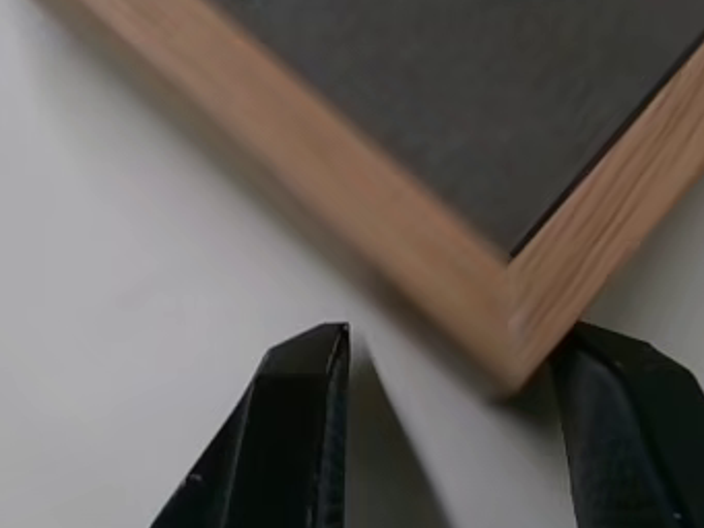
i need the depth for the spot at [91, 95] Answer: Around 12.0 cm
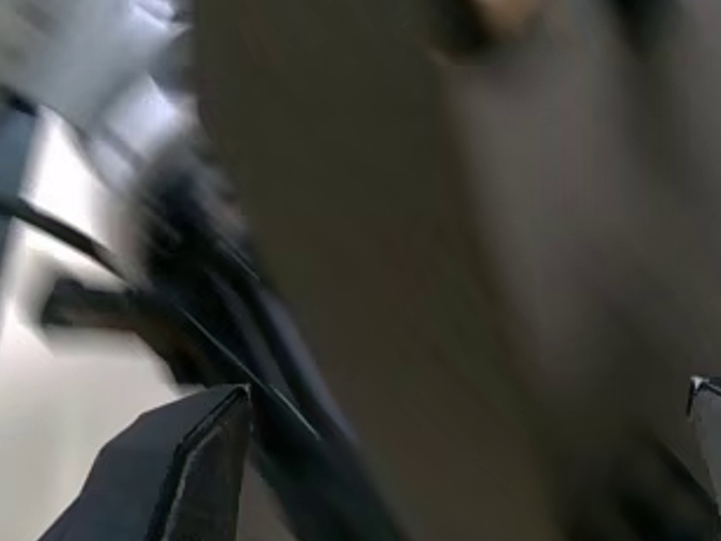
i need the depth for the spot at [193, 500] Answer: Around 7.5 cm
